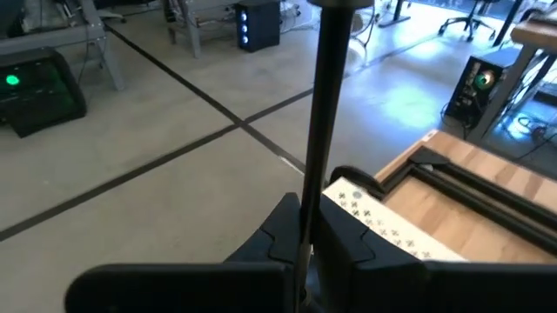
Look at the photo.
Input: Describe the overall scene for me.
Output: The wrist view looks out over a pale tiled floor with dark seam lines, in what seems to be a lab or office. A dark vertical rod rises from between the black gripper fingers, with a wooden surface and a white patterned strip to the right. Computer towers with lights, desk legs and chair bases are around the background.
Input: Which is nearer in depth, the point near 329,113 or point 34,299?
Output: The point near 329,113.
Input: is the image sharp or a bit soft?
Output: A bit soft and low-res.
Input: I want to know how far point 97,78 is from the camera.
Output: About 9.4 feet.
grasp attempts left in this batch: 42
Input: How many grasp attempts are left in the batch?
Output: There are 42 grasp attempts left.
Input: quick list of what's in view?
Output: A black gripper, a dark vertical rod, a wooden surface with black bars, a white patterned strip, computer towers, desk legs and chair bases on a pale floor.
